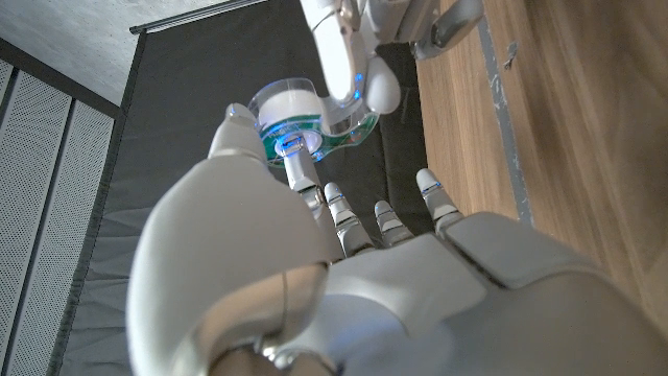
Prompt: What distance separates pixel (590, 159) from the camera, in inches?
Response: 5.7 in from the camera.

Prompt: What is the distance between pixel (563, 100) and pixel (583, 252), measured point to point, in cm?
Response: The distance is about 9.6 cm.

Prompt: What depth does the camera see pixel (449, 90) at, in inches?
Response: About 14.2 in from the camera.

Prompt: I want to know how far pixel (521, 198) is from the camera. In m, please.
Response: Roughly 0.210 m.

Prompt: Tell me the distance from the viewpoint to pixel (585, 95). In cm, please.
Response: It's 14.7 cm away.

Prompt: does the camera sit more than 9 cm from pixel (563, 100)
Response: Yes

